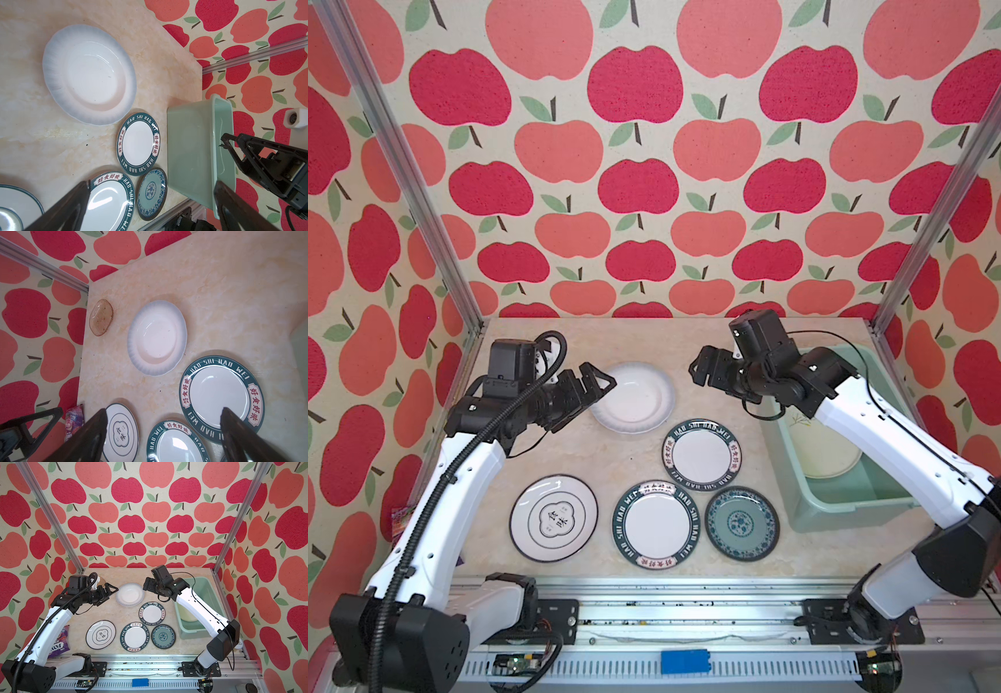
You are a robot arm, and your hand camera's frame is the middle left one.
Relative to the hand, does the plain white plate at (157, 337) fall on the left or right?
Left
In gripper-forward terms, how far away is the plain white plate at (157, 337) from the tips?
Approximately 328 millimetres
